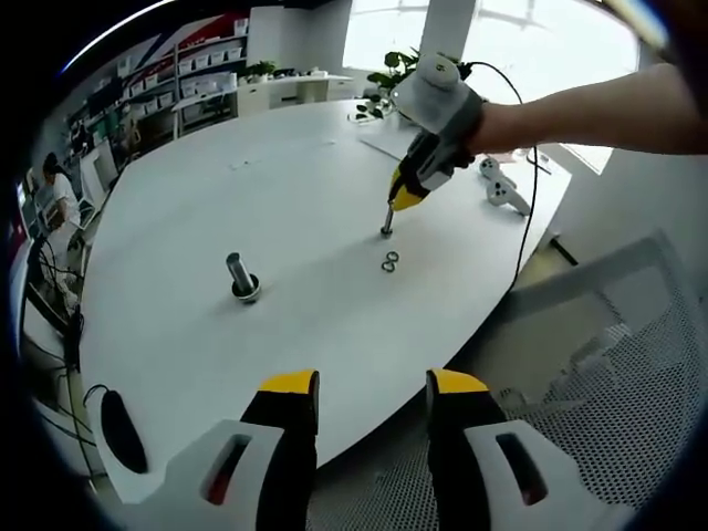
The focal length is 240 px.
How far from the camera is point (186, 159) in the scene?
0.51m

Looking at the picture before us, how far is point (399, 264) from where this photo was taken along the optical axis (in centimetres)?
33.2

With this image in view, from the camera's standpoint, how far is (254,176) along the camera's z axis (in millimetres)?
447

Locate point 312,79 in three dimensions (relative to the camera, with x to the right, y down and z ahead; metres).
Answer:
(-0.757, -2.550, 2.322)

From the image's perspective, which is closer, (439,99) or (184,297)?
(439,99)

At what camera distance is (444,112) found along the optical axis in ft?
0.57

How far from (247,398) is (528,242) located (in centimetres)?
56.0

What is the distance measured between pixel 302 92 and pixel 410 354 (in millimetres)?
3871

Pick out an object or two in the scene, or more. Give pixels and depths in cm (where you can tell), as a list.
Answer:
- white controller [505,190]: 47.6 cm
- mesh chair [620,376]
- white round table [277,177]: 44.9 cm
- threaded stud [240,273]: 23.0 cm

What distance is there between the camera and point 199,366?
19.9 cm

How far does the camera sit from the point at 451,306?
0.30m

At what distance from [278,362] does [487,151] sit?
1.049 feet

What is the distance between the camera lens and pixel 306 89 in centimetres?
259.8

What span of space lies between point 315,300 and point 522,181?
80.9 cm

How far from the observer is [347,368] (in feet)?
0.76

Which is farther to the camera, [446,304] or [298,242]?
[298,242]

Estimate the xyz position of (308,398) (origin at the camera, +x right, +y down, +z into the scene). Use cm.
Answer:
(-2.4, 5.0, 7.9)

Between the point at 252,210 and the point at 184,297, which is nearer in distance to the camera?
the point at 184,297
